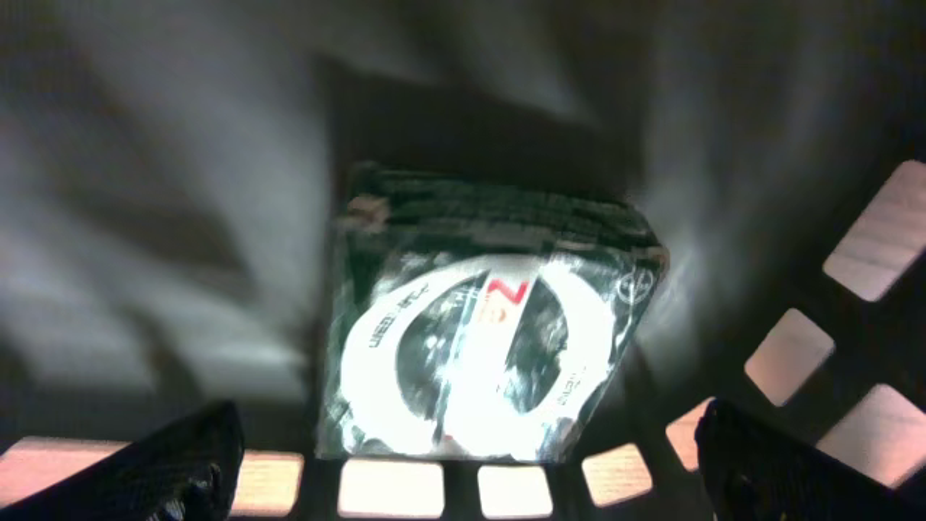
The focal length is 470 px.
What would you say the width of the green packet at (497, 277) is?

That'd be about 5.9 centimetres.

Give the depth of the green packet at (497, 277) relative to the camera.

Maybe 8.6 centimetres.

